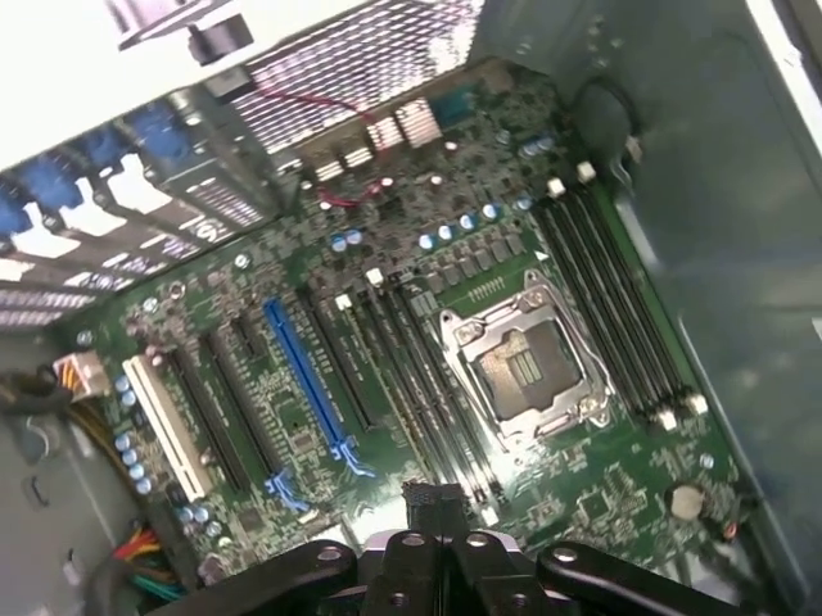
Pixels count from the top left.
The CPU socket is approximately 3 inches in width.
